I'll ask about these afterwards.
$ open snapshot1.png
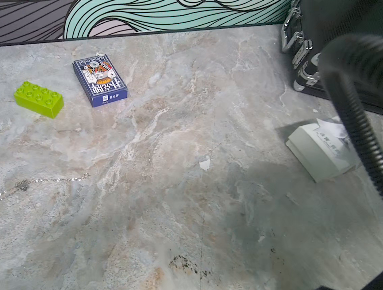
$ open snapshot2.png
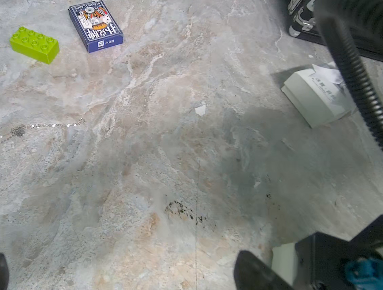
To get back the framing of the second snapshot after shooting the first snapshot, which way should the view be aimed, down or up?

down

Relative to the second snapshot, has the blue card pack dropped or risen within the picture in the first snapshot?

dropped

